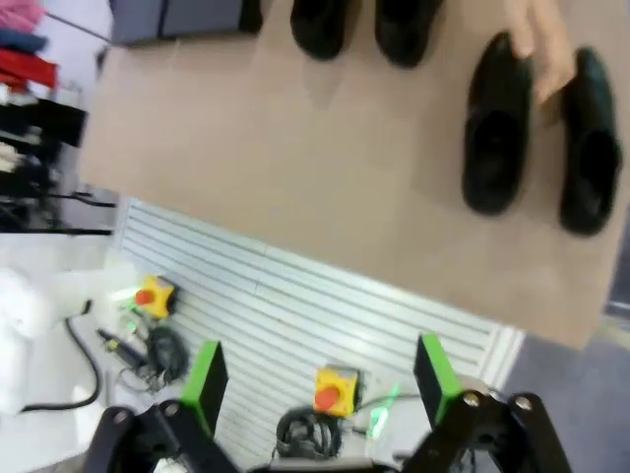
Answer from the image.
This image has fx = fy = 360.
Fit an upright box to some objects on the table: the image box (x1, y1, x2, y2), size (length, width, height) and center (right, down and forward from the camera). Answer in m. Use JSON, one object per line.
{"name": "black shoe", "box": [463, 32, 532, 215], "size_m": [0.259, 0.079, 0.094], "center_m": [0.235, -0.157, 0.403]}

